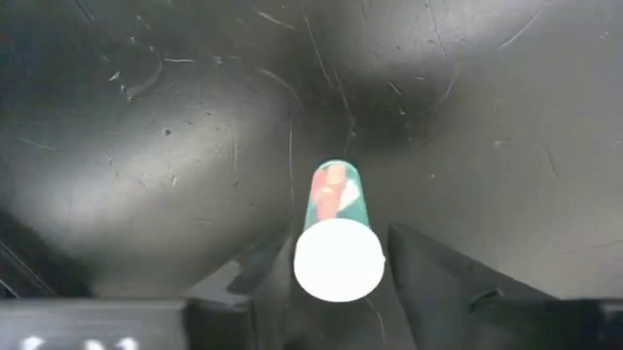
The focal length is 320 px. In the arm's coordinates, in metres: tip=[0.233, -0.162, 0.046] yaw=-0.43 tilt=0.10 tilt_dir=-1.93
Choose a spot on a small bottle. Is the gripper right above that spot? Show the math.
Small bottle: pixel (338, 253)
Spot straight below the gripper: (343, 232)
Error right in the picture ≈ -0.003 m
Error up in the picture ≈ 0.010 m (measured parallel to the ground, though from here the point appears below the landing spot)
Picture right, in the arm's axes = (cos(yaw), sin(yaw)) = (cos(-0.43), sin(-0.43)) = (0.909, -0.417)
Picture up, in the arm's axes = (-sin(yaw), cos(yaw)) = (0.417, 0.909)
Move = error right × picture right + error up × picture up = -0.003 × (0.909, -0.417) + 0.010 × (0.417, 0.909) = (0.001, 0.010) m
New position = tip + move = (0.233, -0.162) + (0.001, 0.010) = (0.234, -0.152) m
Length of the move = √(0.001² + 0.010²) = 0.010 m
Lined up (within 0.02 m)? 0.010 < 0.02, so yes
